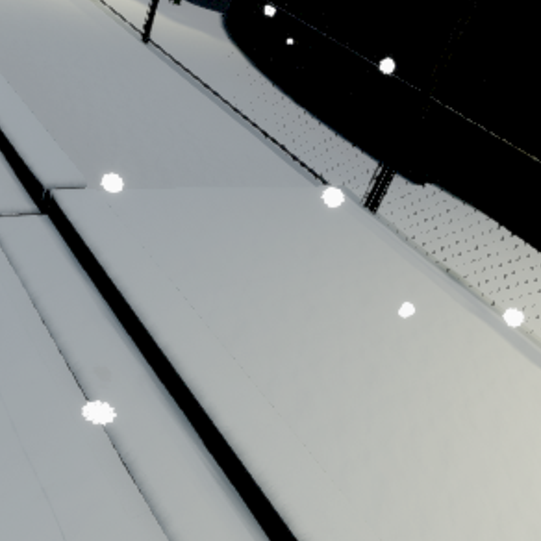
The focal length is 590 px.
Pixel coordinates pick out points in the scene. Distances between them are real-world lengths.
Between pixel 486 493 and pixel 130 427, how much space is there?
200cm

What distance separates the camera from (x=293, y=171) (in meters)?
6.80

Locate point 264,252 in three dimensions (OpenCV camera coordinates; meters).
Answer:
(-0.04, -0.16, 4.72)

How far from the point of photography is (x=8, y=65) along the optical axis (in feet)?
23.3

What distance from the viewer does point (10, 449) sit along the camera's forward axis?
9.59 feet

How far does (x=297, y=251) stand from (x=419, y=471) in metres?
2.10

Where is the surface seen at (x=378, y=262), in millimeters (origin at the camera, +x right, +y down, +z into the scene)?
(981, -92, 5299)

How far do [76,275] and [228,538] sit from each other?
6.50 feet

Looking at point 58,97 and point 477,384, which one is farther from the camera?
point 58,97

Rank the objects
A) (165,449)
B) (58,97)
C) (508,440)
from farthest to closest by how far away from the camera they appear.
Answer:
(58,97)
(508,440)
(165,449)

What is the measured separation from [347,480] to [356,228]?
9.94 ft

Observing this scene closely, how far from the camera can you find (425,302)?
195 inches

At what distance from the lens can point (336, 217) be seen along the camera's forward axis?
227 inches

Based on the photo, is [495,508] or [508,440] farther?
[508,440]

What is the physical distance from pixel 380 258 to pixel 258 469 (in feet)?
9.40

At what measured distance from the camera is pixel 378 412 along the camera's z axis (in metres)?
3.64

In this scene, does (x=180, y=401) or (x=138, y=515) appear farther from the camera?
(x=180, y=401)

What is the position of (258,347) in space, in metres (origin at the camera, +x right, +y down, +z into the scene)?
(-0.07, 0.46, 3.73)

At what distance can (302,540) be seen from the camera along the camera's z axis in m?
2.74

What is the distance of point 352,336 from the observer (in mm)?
4192

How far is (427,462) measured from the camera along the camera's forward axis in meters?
3.43

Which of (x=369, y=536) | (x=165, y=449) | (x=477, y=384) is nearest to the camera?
(x=369, y=536)

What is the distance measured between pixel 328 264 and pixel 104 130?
3.07 m
